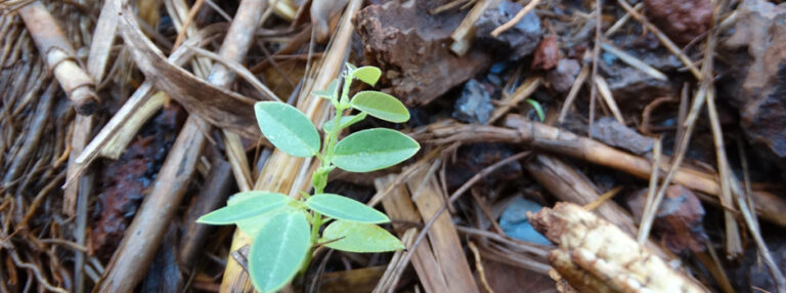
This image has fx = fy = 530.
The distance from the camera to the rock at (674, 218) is 0.158 meters.
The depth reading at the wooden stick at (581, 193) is 0.169 meters.
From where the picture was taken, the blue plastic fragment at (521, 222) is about 0.171 meters away.
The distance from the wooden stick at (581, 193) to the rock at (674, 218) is 0.027 meters.
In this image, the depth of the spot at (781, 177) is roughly 0.164 meters.
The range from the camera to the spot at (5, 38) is 0.182 meters.
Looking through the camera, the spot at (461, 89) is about 0.177 meters away.
